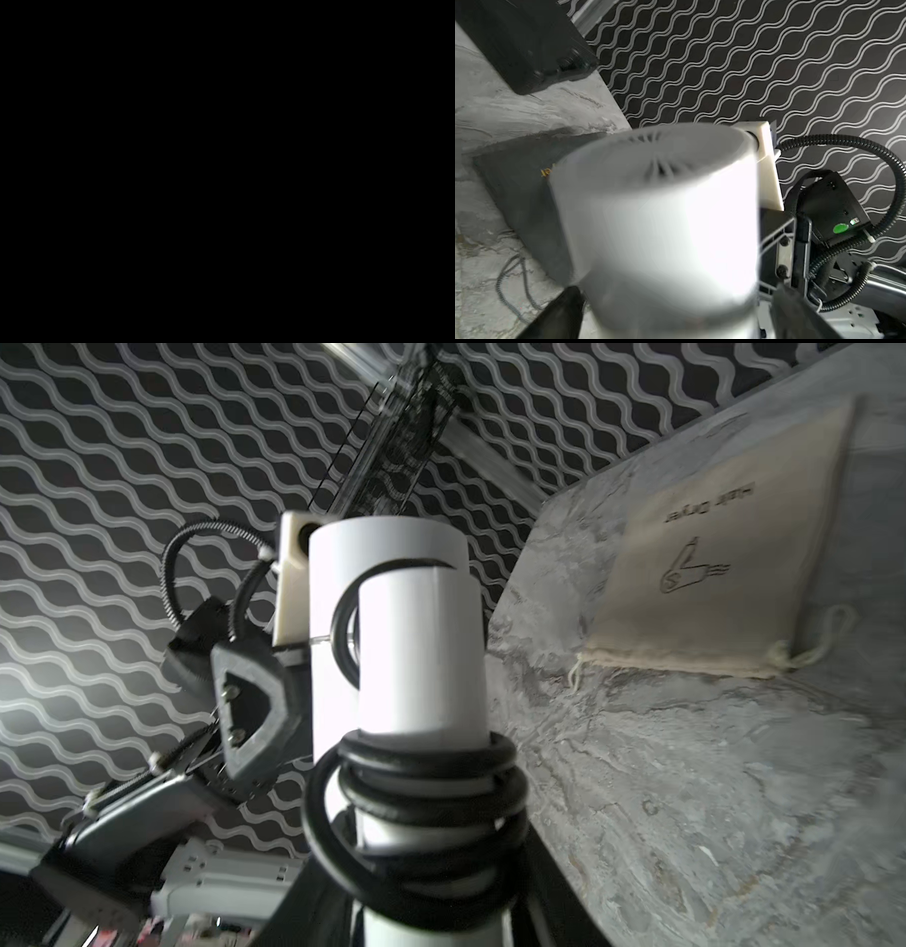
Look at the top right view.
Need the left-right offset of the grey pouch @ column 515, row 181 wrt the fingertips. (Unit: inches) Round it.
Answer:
Left by 9 in
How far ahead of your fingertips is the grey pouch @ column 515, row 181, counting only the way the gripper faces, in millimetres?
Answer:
Around 221 mm
